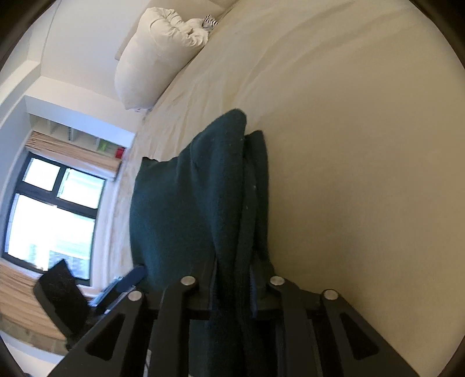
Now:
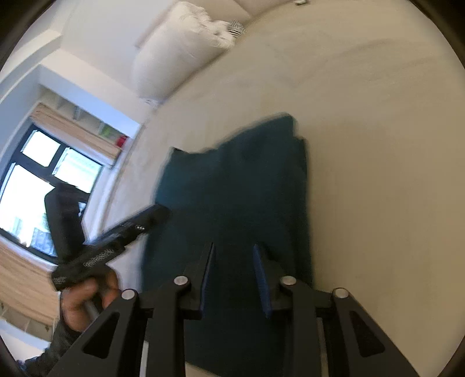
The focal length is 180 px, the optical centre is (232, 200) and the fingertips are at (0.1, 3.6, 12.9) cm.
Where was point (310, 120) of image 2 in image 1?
[272, 106]
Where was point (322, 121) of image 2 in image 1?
[283, 104]
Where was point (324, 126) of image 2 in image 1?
[286, 110]
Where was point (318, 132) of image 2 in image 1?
[279, 118]
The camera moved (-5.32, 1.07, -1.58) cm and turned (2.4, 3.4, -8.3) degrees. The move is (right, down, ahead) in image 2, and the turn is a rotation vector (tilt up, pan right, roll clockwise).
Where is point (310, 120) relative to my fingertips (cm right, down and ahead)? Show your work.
Same point in image 1: (272, 106)
Lens distortion: too large to triangulate
Estimated depth ≈ 20.6 cm
Right of the camera ≈ 10.5 cm
Down from the camera ≈ -10.7 cm
From the fingertips = (right, down, depth) - fingertips = (10.5, -10.7, 20.6) - (0.1, 3.6, 12.9) = (10.4, -14.3, 7.7) cm
Between the fingers? no
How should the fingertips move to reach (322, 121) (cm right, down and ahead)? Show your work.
Same point in image 1: (283, 104)
Lens distortion: too large to triangulate
Estimated depth ≈ 19.3 cm
Right of the camera ≈ 11.5 cm
Down from the camera ≈ -10.2 cm
From the fingertips = (right, down, depth) - fingertips = (11.5, -10.2, 19.3) - (0.1, 3.6, 12.9) = (11.4, -13.8, 6.4) cm
Between the fingers? no
